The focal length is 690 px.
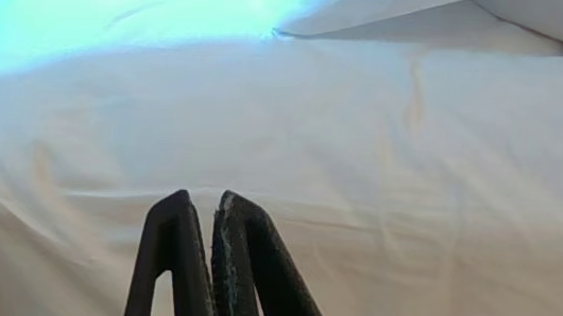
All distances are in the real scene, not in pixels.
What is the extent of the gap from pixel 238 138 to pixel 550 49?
28.0 cm

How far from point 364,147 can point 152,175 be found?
0.148 m

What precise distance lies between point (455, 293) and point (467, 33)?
23.7 centimetres

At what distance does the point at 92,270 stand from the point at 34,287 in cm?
5.2

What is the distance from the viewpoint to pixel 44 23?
1.980 feet

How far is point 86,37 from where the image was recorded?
580 millimetres

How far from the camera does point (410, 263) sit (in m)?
0.483

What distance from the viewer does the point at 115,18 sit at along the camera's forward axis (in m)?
0.608

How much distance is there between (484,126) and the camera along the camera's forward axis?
518 mm

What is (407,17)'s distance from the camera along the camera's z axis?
2.098ft

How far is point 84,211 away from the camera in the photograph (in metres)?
0.478

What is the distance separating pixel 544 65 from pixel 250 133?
243mm

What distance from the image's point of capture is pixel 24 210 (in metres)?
0.469

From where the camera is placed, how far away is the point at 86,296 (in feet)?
1.608

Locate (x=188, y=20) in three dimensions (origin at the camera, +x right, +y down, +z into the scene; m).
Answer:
(-0.083, -0.118, 0.609)

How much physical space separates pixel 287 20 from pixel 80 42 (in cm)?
17.3

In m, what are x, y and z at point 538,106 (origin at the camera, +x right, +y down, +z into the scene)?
(0.178, -0.034, 0.536)

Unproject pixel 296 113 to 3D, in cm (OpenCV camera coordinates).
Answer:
(0.8, -3.1, 51.3)
